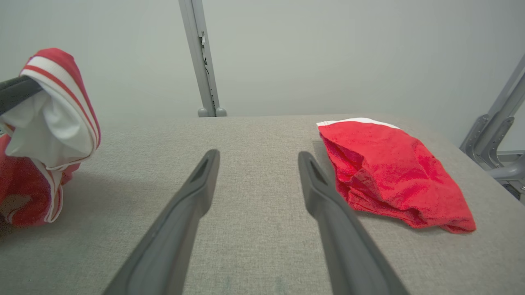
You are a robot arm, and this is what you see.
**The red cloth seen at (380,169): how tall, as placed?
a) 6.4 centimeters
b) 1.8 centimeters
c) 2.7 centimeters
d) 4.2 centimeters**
a

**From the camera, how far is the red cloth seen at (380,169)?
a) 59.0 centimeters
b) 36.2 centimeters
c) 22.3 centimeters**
c

